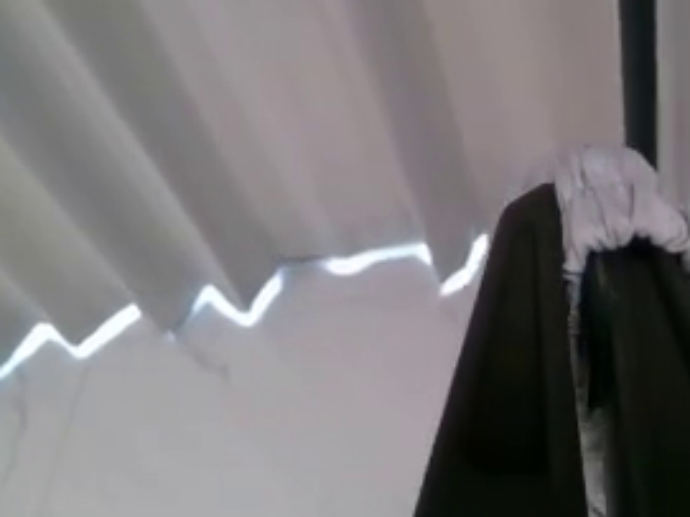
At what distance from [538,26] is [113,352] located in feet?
3.29

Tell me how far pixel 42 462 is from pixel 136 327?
288mm

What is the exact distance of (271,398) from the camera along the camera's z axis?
1484mm

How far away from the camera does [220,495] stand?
54.68 inches

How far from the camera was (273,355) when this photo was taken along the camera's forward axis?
1.54 m

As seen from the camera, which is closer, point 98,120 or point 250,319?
point 98,120

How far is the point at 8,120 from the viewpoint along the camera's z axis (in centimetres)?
130.3

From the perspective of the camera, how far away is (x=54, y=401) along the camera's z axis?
1639mm

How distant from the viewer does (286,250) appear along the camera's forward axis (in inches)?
63.98

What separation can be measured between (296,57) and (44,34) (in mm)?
341

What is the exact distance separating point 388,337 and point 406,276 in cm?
13.6

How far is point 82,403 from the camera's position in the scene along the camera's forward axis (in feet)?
5.30

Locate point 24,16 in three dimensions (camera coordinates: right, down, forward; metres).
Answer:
(-0.422, -0.327, 1.195)

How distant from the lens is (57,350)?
5.665 ft

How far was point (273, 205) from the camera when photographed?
60.23 inches

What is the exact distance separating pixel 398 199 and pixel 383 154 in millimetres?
139

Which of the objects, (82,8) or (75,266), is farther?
(75,266)

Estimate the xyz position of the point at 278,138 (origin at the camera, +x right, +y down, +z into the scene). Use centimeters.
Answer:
(-10.3, -20.0, 141.3)

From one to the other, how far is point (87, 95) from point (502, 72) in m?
0.62

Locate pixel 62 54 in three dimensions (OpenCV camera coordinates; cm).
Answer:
(-38.1, -28.3, 122.1)
